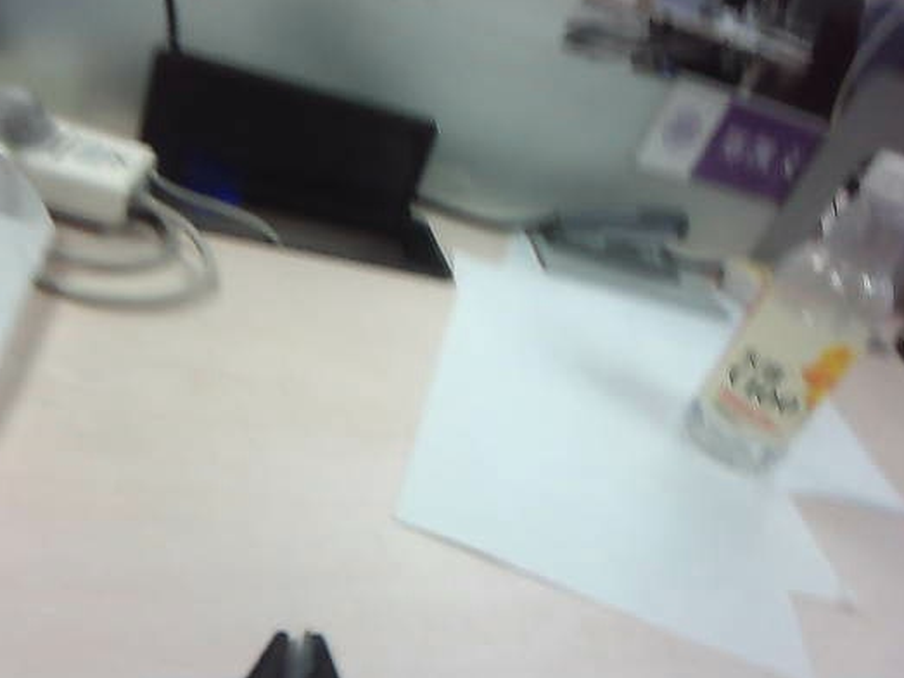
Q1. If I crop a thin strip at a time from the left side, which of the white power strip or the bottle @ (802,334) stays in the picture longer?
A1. the bottle

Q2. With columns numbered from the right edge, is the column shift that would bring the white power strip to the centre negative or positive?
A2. negative

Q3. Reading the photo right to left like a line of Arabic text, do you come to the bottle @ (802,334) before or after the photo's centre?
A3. before

